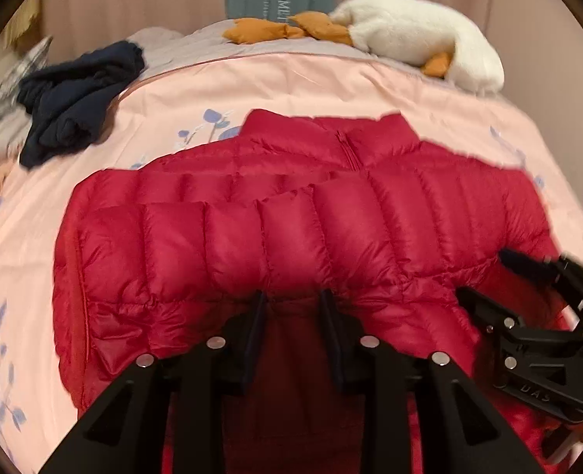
Prompt: How far from the camera would you say the spot at (480, 308) is? Round it. Use a full sentence.
Response: Relative to the camera, the spot at (480, 308) sits at a depth of 10 centimetres.

Prompt: Need the closer of the spot at (284, 130) and the spot at (469, 153) to the camera. Use a full sentence.
Response: Weighing the spot at (284, 130) against the spot at (469, 153) for camera distance, the nearer is the spot at (284, 130).

Prompt: How far from the camera would you say the spot at (191, 355) is? Round it. Use a full sentence.
Response: The camera sees the spot at (191, 355) at a depth of 7 centimetres.

Prompt: Would you say the spot at (163, 346) sits under 20 centimetres away from the camera? Write 1 for yes and 0 for no.
Response: 1

Prompt: Measure how far the spot at (163, 346) and the spot at (443, 361) are from each other. Round it. Use a full sentence.
Response: The actual distance between the spot at (163, 346) and the spot at (443, 361) is close to 12 centimetres.

